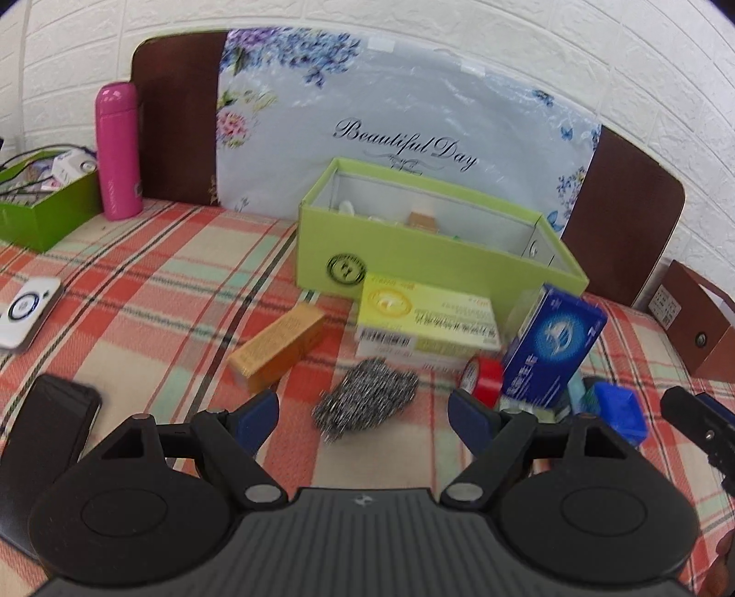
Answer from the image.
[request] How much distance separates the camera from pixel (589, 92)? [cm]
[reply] Estimated at 30.3 cm.
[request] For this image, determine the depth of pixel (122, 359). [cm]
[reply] The camera is 22.4 cm from pixel (122, 359).
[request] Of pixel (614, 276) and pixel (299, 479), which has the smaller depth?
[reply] Pixel (299, 479), I think.
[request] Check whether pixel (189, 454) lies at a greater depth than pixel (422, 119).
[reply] no
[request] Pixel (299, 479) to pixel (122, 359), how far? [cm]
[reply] About 17.0 cm.
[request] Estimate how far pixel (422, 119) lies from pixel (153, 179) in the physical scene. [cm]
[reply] Estimated: 39.7 cm.
